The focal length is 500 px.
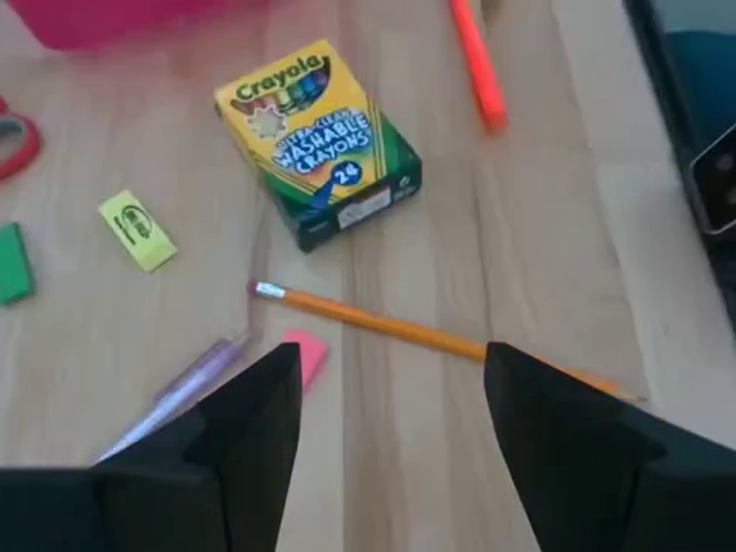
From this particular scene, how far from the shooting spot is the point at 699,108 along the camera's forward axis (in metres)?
0.292

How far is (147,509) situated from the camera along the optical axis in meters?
0.043

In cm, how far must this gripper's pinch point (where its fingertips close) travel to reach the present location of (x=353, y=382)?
12.3

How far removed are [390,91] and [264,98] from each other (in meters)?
0.079

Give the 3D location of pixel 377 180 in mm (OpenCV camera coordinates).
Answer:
(4, -46, 241)

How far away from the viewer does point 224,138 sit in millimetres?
287

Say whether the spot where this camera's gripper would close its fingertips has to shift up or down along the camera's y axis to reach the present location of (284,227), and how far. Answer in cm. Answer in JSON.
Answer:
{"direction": "up", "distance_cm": 4.6}

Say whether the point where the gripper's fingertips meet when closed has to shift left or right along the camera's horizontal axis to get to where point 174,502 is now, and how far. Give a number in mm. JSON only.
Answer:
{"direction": "left", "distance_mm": 25}

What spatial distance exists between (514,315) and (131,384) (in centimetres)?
18.6

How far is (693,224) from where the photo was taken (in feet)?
0.848

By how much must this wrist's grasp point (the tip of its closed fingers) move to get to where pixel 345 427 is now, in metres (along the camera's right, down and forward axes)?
(-0.016, 0.047, 0.111)

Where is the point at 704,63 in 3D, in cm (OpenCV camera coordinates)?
(20.3, -12.8, 30.5)

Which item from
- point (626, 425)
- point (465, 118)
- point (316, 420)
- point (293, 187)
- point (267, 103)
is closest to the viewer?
point (626, 425)

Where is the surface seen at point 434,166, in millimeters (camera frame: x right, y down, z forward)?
(36, -61, 276)

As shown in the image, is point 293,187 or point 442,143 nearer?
point 293,187

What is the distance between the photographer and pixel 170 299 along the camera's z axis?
0.810 ft

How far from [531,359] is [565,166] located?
0.681ft

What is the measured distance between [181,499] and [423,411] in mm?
183

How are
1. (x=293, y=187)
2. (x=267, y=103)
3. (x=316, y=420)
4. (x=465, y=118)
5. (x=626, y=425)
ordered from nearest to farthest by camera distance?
1. (x=626, y=425)
2. (x=316, y=420)
3. (x=293, y=187)
4. (x=267, y=103)
5. (x=465, y=118)

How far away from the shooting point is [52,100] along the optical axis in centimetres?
30.2

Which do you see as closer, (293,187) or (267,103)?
(293,187)

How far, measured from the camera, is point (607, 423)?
6.9cm

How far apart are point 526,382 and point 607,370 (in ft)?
0.548

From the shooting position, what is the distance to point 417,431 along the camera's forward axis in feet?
0.721

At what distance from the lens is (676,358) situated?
0.231 m

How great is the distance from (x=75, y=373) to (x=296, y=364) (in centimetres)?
18.7

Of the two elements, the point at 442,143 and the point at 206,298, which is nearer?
the point at 206,298
